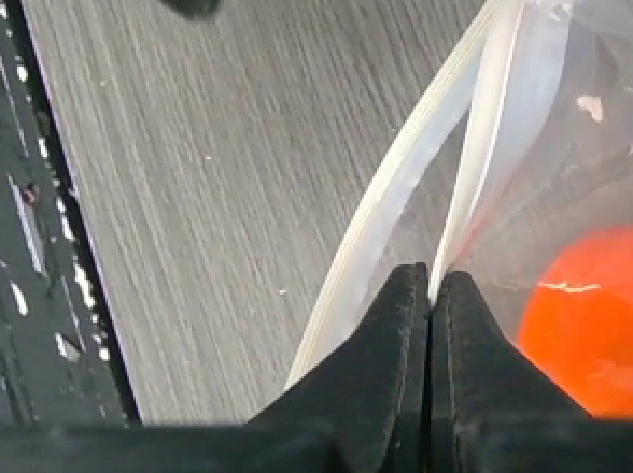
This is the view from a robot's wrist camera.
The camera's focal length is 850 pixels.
[request] What distance is the spot at pixel (x=375, y=422) from the camera at?
A) 8.2 cm
B) 4.5 cm
C) 27.5 cm
D) 15.0 cm
[reply] A
[request] How far does the spot at pixel (x=123, y=201) lie from the point of view of this shot?
A) 14.9 cm
B) 71.9 cm
C) 32.7 cm
D) 157.8 cm
[reply] C
[request] What depth would a depth sensor at the camera report for the spot at pixel (x=145, y=106)?
A) 32.2 cm
B) 13.0 cm
C) 50.6 cm
D) 20.5 cm
[reply] A
[request] How far back from the spot at pixel (x=599, y=91) is the spot at pixel (x=132, y=287) along the optical axis?
A) 7.5 cm
B) 2.0 cm
C) 3.1 cm
D) 4.8 cm
[reply] A
[request] Depth check: is the spot at pixel (x=3, y=54) in front of the spot at pixel (x=349, y=16) from the camera's point of view?
A) Yes
B) No
[reply] B
[request] I need the actual distance from the spot at pixel (x=123, y=201) to the spot at pixel (x=599, y=91), not the on-screen one.
A) 17.8 cm
B) 8.9 cm
C) 4.5 cm
[reply] A
[request] From the spot at pixel (x=349, y=16), how far is the spot at pixel (x=132, y=287)?
A) 12.8 cm
B) 2.8 cm
C) 6.0 cm
D) 1.3 cm
[reply] A
